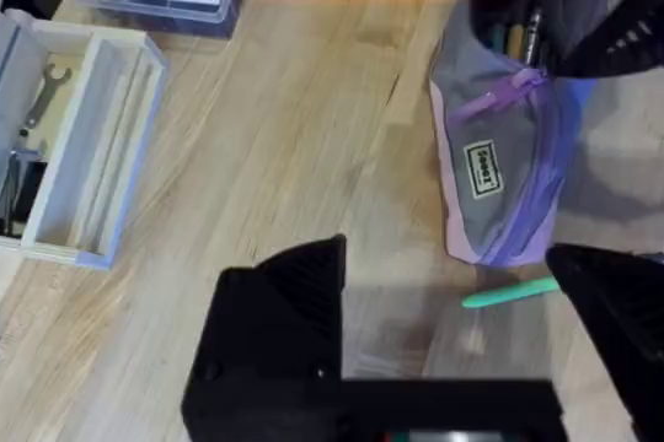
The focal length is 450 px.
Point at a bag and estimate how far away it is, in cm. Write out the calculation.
Position in the image: (507, 111)
Opposite edges: (463, 259), (517, 60)
Apparent size = √((517 - 463)² + (259 - 60)²) = 206 px
Real size ≈ 13.4 cm
Depth = focal length × real size / apparent size = 450 × 13.4 / 206 = 29.3 cm
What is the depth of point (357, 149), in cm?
35.9
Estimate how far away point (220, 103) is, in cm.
37.6
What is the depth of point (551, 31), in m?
0.329
